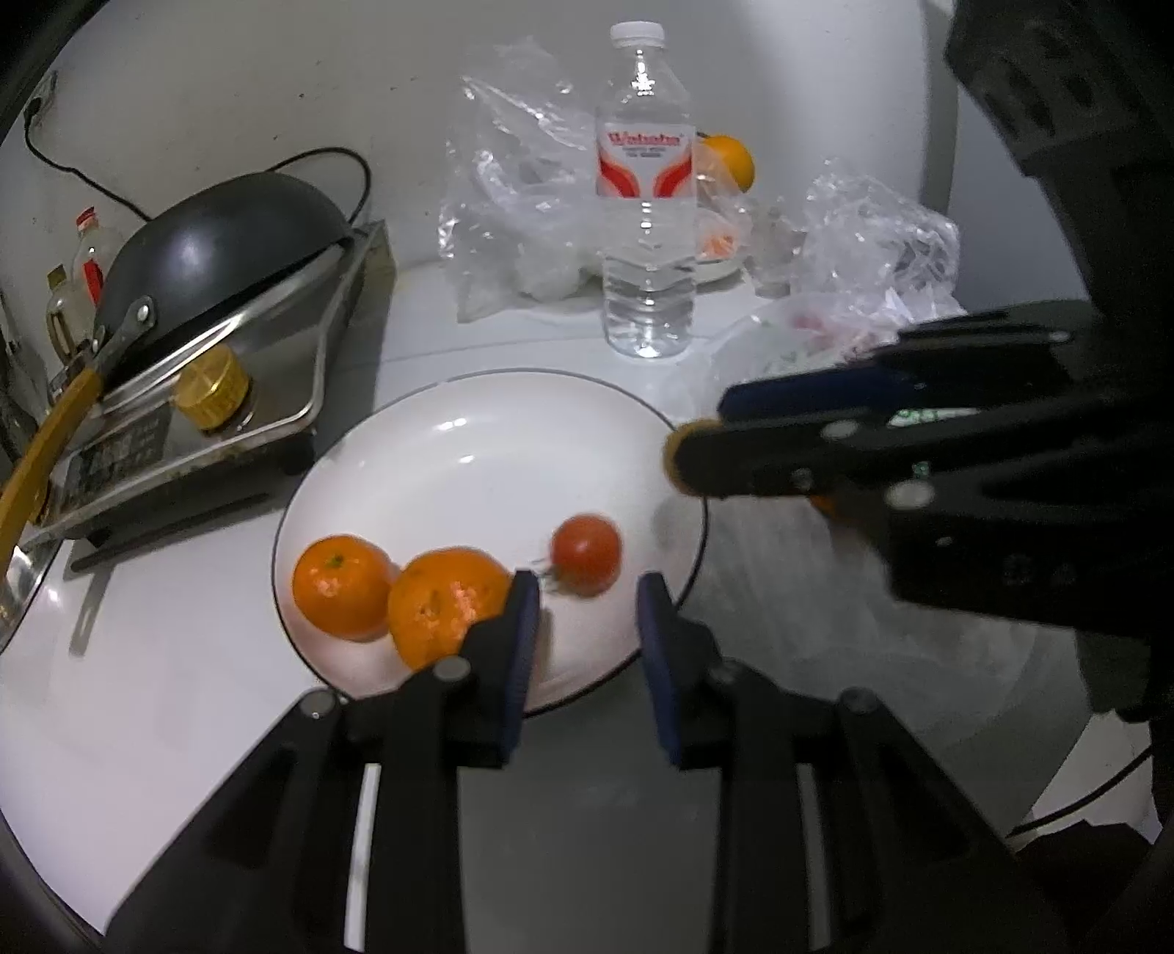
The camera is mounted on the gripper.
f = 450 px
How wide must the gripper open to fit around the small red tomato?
1.0 inches

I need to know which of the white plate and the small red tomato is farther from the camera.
The white plate

